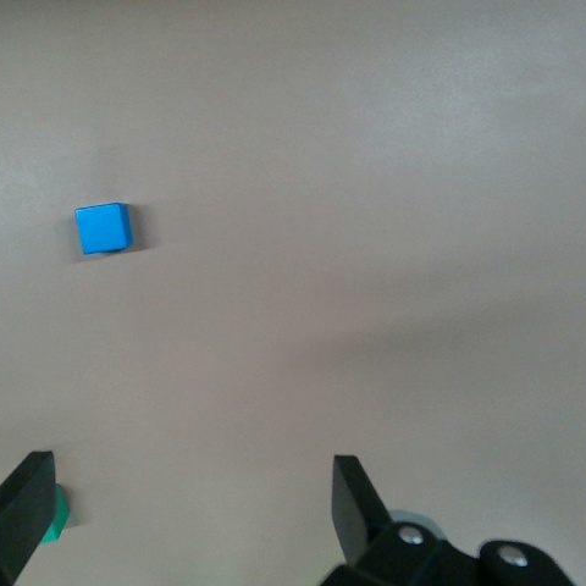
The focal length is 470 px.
Does reaching the blue block at <103, 230> mean moving the hand left or right?
left
As seen by the hand camera, should the hand move up or down to line up on the blue block at <103, 230>?
up
Suppose you drive the end effector forward by 20 cm. Would you still come up short of the blue block at <103, 230>? Yes or no?
Yes
